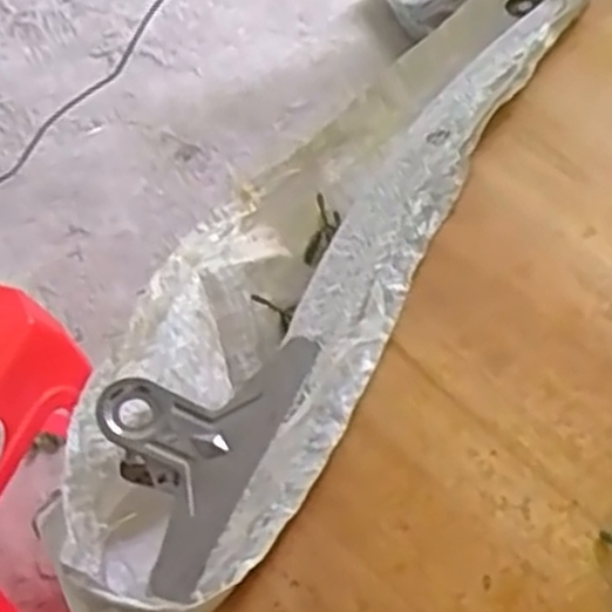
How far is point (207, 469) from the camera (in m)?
0.360
